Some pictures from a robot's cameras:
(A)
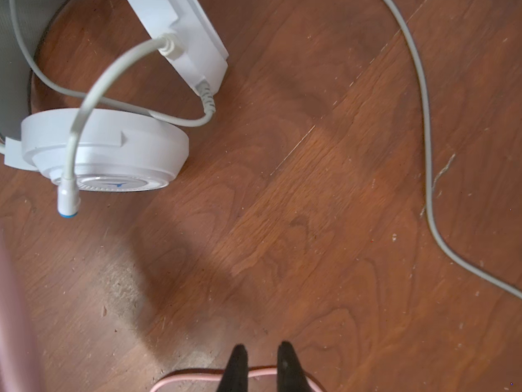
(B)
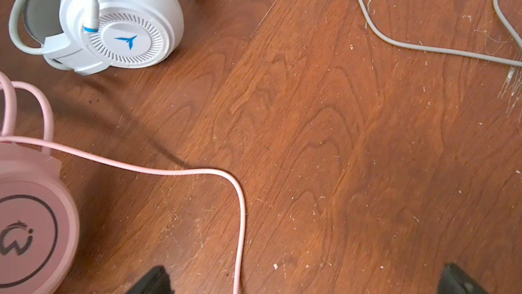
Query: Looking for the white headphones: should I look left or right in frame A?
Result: left
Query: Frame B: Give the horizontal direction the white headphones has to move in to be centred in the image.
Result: right
